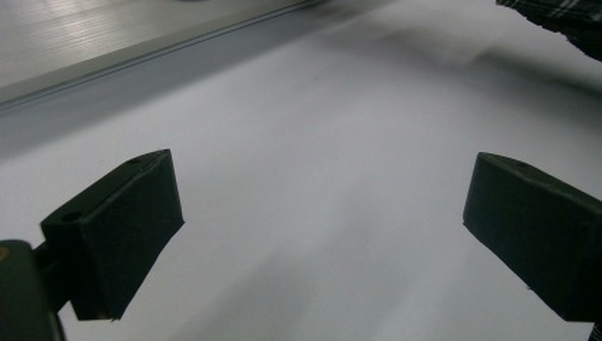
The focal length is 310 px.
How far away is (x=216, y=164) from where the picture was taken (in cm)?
17.8

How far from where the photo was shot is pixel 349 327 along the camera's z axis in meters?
0.130

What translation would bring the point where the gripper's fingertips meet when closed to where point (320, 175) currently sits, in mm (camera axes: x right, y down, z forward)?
(1, 1, 68)

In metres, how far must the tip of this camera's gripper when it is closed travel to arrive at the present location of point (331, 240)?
0.055

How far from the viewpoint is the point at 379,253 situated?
153 mm

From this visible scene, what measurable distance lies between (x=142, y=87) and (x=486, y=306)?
24.1 cm

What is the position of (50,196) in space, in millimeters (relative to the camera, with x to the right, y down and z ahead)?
(-127, 13, 155)

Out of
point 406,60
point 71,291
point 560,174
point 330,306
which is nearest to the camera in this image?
point 71,291

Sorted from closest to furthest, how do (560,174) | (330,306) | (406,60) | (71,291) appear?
(71,291)
(330,306)
(560,174)
(406,60)

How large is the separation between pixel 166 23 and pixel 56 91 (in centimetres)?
9.4

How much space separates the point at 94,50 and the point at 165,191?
18.5 centimetres

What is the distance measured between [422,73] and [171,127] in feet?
0.663

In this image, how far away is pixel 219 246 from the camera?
0.483ft

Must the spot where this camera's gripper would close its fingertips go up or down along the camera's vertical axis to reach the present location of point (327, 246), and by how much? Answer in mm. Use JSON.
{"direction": "down", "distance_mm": 35}

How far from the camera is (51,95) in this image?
20.0 centimetres

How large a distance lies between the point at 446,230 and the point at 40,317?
16.6cm

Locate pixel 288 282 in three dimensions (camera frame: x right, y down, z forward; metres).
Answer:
(-0.006, 0.050, 0.140)

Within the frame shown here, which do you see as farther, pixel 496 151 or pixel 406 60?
pixel 406 60

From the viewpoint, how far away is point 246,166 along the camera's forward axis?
0.179m

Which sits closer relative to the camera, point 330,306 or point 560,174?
point 330,306

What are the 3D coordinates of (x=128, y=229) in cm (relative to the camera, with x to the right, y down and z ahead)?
(-4.0, 1.4, 7.1)

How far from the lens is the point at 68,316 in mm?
103

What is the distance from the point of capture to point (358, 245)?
6.08 inches

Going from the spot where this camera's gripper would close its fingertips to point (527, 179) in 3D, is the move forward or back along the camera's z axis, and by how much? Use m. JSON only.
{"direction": "back", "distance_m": 0.037}

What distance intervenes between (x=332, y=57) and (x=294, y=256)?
0.179 meters

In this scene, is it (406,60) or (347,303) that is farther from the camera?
(406,60)

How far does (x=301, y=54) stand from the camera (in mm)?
258
